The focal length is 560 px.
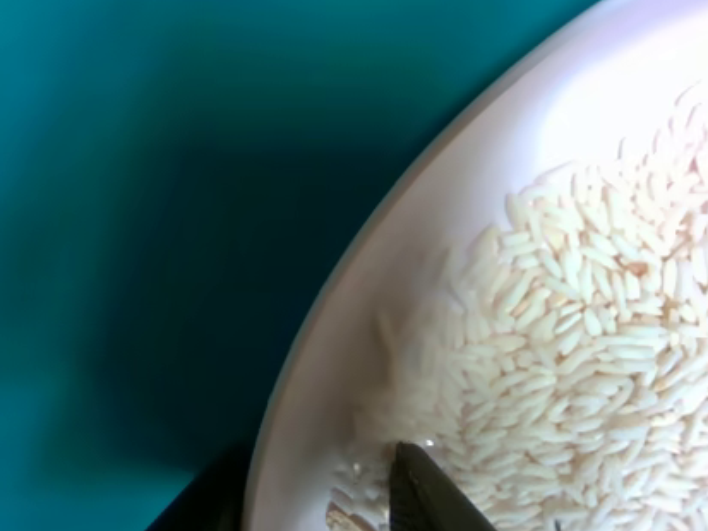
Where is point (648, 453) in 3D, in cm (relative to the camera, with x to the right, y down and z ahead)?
(5.7, 3.7, 11.1)

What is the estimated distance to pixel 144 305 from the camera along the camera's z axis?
8.7cm

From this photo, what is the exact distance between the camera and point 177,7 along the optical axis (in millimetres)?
79

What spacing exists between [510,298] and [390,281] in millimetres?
22

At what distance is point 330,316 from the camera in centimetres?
9.3

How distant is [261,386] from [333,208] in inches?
1.27

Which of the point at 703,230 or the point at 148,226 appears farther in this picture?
the point at 703,230

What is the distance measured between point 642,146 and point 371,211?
0.051 meters

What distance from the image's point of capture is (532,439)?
107mm

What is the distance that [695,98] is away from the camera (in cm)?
10.1

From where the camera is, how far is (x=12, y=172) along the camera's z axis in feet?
0.260

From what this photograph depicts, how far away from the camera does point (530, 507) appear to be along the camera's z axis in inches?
4.26

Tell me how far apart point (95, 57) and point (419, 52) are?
0.048 meters

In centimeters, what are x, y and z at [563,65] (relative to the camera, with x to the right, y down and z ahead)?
(3.5, -3.3, 9.4)

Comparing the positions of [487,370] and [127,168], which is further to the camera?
[487,370]

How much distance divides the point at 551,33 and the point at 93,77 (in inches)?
2.82

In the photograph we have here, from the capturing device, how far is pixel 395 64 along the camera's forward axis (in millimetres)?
84

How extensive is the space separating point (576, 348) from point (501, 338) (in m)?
0.015

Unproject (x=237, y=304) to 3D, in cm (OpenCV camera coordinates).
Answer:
(-1.9, 0.6, 8.9)

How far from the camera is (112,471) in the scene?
93 mm
